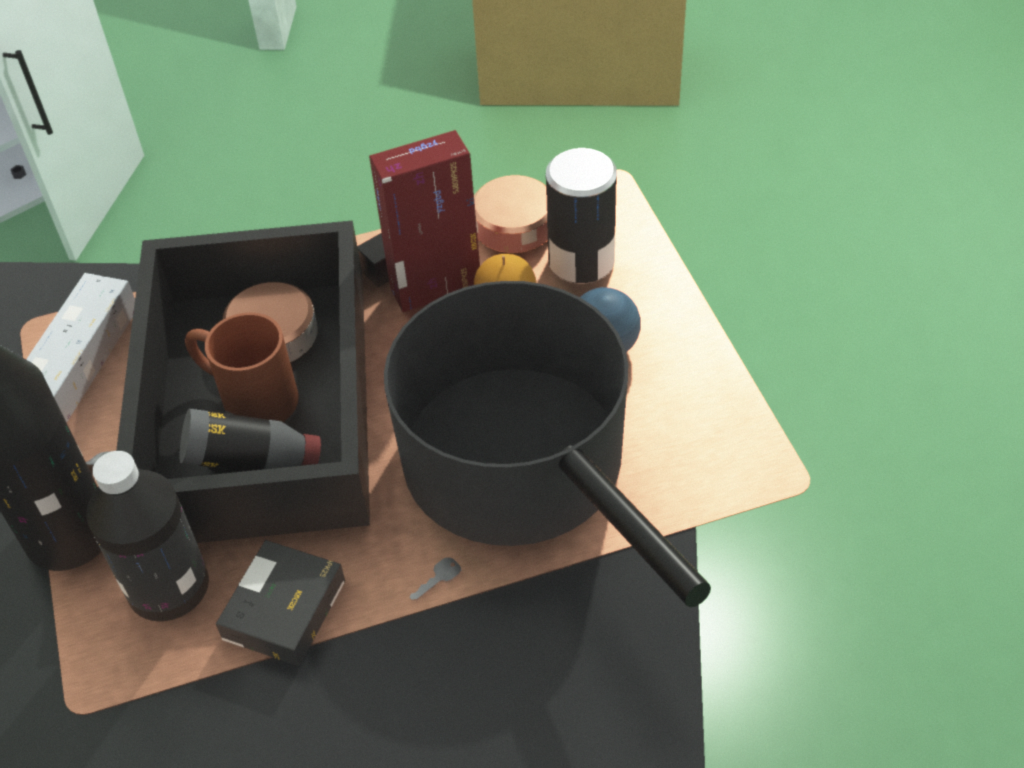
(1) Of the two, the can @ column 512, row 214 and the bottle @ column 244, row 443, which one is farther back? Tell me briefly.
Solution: The can is the more distant one.
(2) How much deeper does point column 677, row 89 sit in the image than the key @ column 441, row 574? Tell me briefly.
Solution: Point column 677, row 89 is 5.2 feet farther back.
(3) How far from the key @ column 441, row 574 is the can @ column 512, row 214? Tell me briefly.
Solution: That's roughly 1.3 feet.
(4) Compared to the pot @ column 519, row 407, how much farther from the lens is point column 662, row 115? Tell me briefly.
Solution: Point column 662, row 115 sits 4.9 feet further back.
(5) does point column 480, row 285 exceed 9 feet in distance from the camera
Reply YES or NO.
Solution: NO.
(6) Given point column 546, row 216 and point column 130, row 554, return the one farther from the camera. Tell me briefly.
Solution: Point column 546, row 216 lies farther out.
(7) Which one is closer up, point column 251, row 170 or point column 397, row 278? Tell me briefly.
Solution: Point column 397, row 278.
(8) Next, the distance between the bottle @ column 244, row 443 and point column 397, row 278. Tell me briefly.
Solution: The distance is about 0.8 feet.
